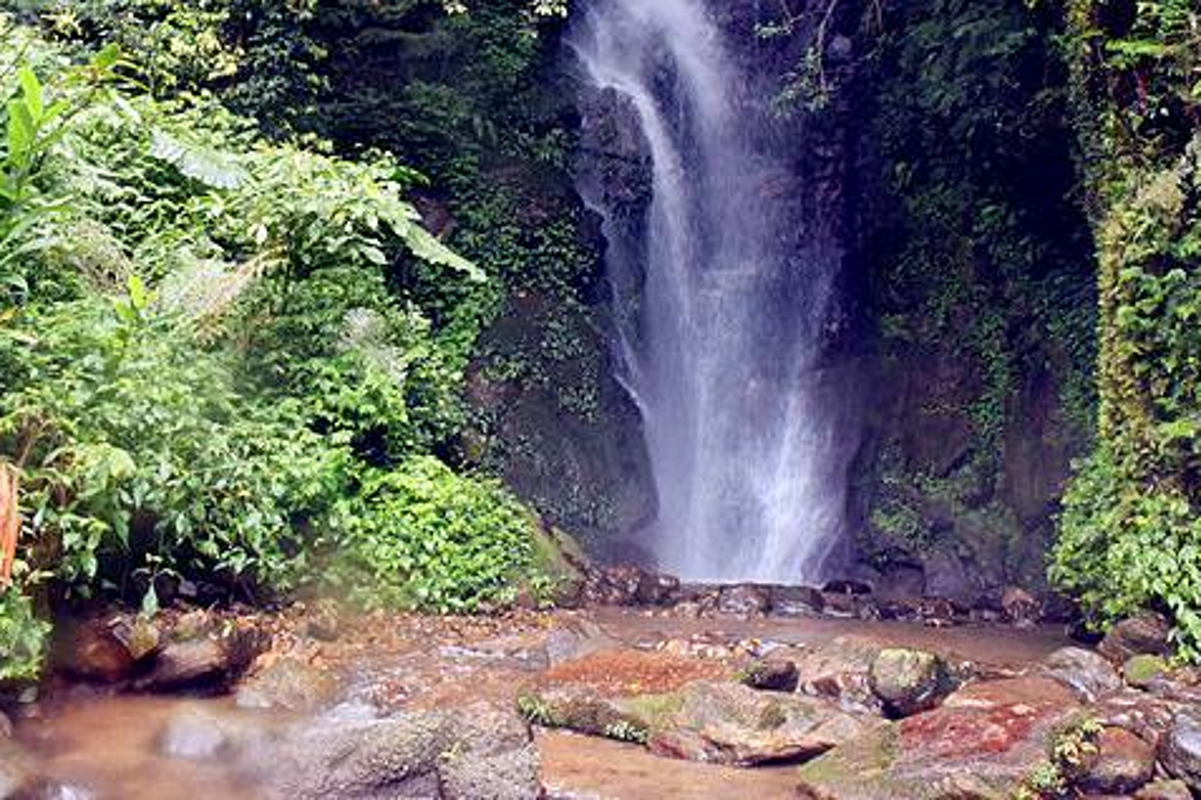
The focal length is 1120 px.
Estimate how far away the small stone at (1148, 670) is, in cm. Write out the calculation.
Opposite edges: (1121, 670), (1169, 670)
True size ≈ 28.1 cm
Apparent size = 1169 - 1121 = 48 px
Depth = focal length · true size / apparent size = 1120 · 28.1 / 48 = 655.7 cm
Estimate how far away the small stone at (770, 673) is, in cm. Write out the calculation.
Opposite edges: (742, 671), (798, 676)
True size ≈ 35.1 cm
Apparent size = √((798 - 742)² + (676 - 671)²) = 56 px
Depth = focal length · true size / apparent size = 1120 · 35.1 / 56 = 702.0 cm
